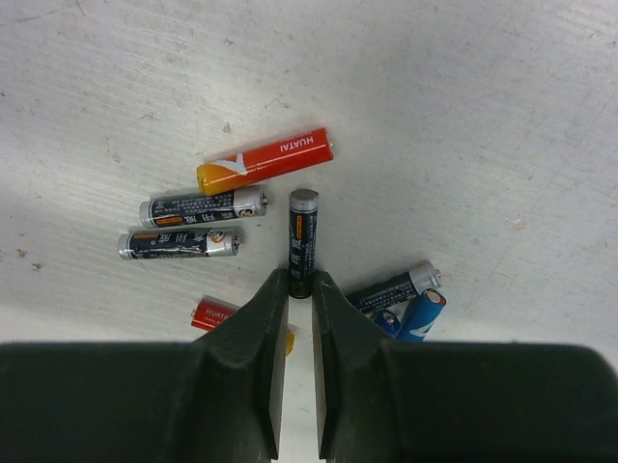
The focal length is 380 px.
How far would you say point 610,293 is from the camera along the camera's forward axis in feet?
0.485

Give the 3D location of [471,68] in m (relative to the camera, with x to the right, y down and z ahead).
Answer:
(0.047, -0.046, 0.107)

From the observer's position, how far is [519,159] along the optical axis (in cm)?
12.0

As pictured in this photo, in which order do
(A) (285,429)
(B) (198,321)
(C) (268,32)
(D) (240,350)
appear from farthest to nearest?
(A) (285,429) > (B) (198,321) > (C) (268,32) > (D) (240,350)

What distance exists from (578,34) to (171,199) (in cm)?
12.9

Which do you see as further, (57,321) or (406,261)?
(57,321)

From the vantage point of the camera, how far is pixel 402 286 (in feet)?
0.466

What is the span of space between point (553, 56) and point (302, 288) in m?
0.108

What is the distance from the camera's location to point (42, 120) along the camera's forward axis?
120 millimetres

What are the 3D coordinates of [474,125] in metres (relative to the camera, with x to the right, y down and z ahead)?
(0.051, -0.032, 0.115)

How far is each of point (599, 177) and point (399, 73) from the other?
0.248ft

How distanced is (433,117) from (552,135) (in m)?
0.038

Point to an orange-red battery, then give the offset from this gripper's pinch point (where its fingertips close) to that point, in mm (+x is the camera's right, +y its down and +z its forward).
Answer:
[266, 160], offset (-9, -40, -34)

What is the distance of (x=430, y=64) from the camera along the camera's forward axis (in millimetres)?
107

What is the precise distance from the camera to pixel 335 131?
0.388ft

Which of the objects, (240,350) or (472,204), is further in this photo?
(472,204)

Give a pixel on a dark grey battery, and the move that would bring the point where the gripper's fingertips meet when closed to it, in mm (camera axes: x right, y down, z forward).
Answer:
[302,236], offset (1, -16, -19)

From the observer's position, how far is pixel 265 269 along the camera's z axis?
0.149 metres

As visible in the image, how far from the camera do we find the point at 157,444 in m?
0.029
